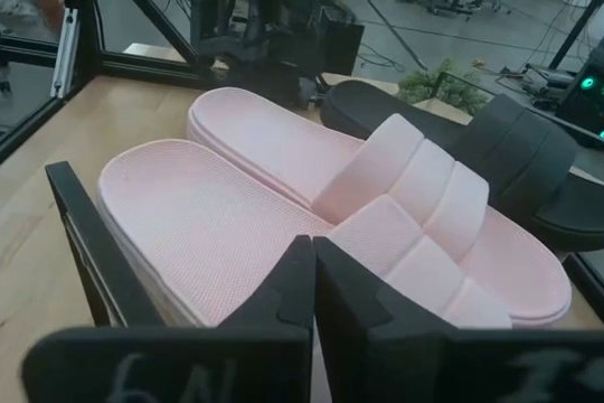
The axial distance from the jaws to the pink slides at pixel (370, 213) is 40 millimetres.
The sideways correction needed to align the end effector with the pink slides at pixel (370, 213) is 27 millimetres right.
